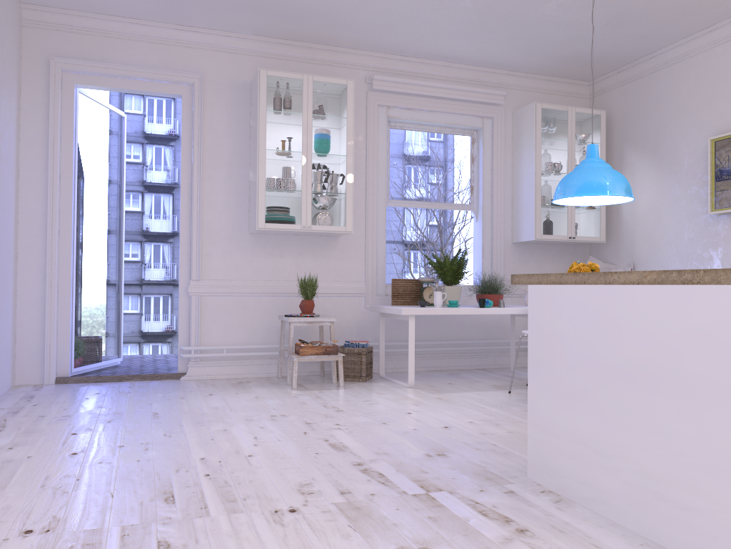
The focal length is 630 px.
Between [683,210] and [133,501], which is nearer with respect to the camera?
[133,501]

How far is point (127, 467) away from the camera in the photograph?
272 centimetres

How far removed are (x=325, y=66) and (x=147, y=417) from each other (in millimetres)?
3489

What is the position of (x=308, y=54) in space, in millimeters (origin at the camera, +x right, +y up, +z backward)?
(-514, 1962, -5659)

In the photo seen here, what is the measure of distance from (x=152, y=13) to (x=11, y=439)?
11.3 ft

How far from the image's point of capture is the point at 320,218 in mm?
5278

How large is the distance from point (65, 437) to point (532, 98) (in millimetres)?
5256

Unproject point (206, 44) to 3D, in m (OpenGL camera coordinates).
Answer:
(-1.35, 1.94, -5.36)

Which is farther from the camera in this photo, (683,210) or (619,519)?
(683,210)

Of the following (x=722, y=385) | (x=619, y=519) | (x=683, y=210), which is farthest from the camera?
(x=683, y=210)

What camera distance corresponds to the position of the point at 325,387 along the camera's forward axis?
493 cm

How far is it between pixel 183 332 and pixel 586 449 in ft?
12.6

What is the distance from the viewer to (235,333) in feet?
17.8

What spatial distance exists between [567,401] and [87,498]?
1.81 metres

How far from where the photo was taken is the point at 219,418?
3.73 metres

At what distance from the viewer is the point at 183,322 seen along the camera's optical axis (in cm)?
533

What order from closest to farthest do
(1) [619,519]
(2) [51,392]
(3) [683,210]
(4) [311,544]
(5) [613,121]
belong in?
(4) [311,544] < (1) [619,519] < (2) [51,392] < (3) [683,210] < (5) [613,121]

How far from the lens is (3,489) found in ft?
7.91

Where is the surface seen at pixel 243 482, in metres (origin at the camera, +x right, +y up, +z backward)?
(-0.48, -0.83, -2.52)

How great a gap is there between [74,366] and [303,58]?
130 inches

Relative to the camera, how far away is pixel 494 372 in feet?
19.3

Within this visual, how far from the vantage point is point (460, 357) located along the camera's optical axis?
20.0 feet

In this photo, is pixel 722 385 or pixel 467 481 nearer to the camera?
pixel 722 385
